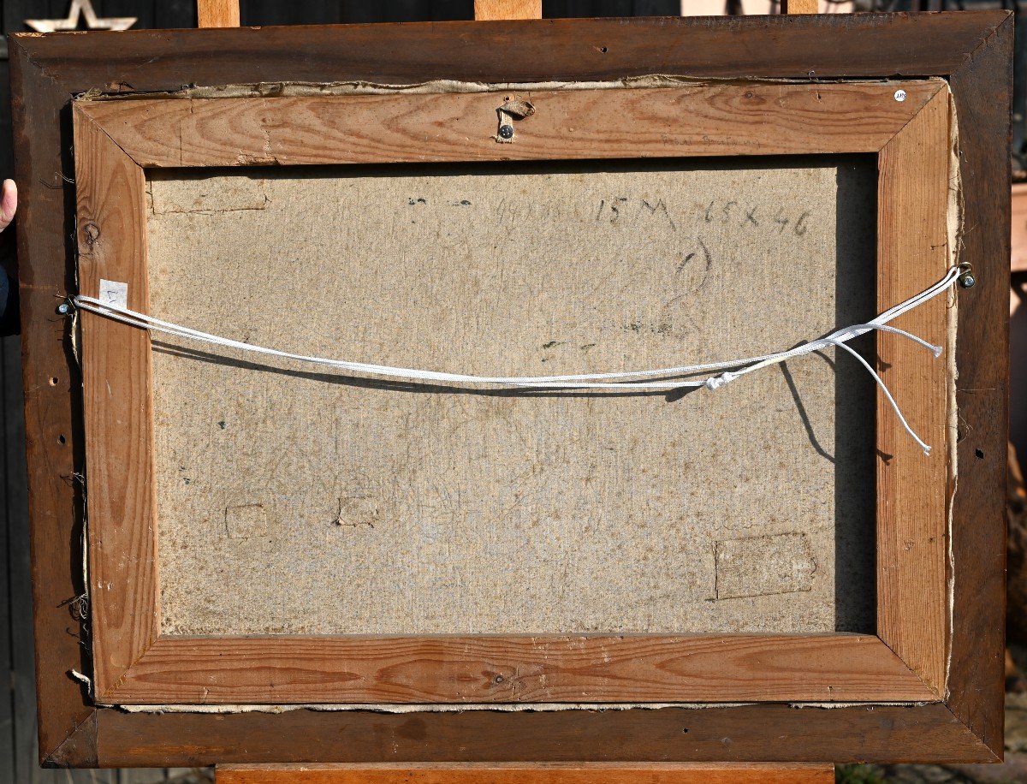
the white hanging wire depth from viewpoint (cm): 94.4
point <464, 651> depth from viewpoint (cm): 95.7
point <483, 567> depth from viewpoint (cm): 96.1
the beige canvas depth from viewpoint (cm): 95.7
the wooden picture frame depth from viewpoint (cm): 95.0
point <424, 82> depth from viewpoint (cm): 93.7
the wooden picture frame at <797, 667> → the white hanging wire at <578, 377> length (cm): 27.0
